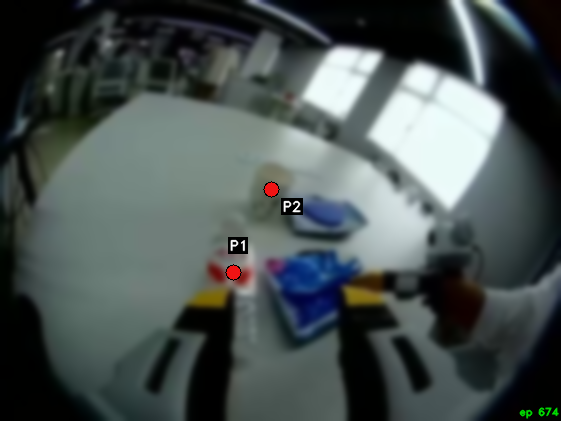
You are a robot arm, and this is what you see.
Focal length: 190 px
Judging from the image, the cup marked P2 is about 9.4 cm long.
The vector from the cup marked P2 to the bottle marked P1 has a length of 14.7 cm.
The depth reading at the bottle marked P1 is 16.0 cm.
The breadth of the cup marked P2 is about 5.7 cm.
